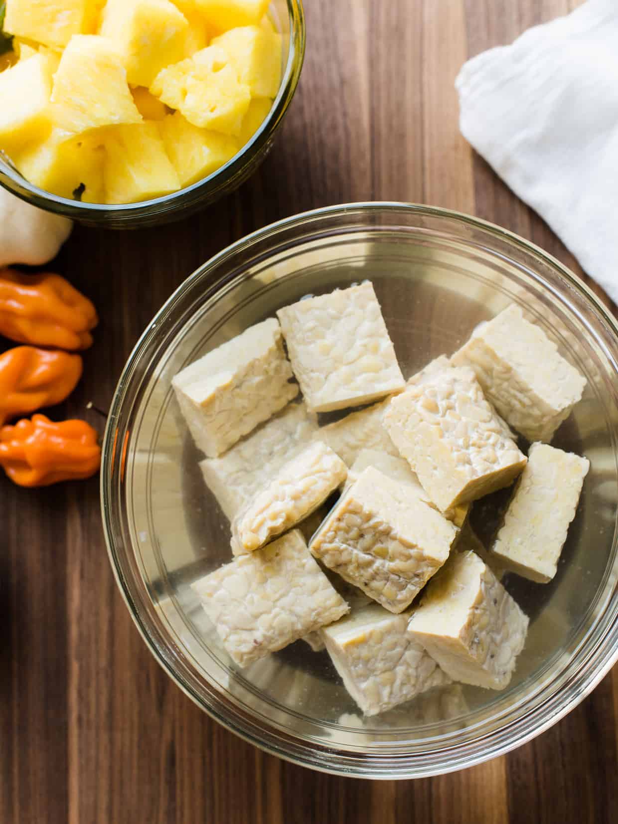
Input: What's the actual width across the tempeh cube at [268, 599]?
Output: 3 cm
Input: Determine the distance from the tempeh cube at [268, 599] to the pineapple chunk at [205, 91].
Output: 15 cm
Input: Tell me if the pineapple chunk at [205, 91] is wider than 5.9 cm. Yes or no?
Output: no
